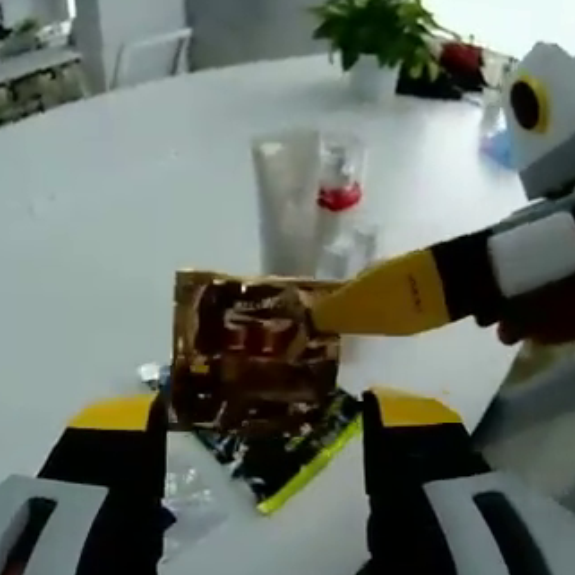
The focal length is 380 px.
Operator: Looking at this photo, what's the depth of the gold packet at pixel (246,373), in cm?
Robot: Approximately 13.0 centimetres.
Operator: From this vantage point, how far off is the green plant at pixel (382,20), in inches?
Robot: Depth: 31.9 inches.
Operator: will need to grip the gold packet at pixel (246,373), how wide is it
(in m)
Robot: I'd put it at 0.062 metres.
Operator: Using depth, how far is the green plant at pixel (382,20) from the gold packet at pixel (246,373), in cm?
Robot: They're about 95.9 centimetres apart.
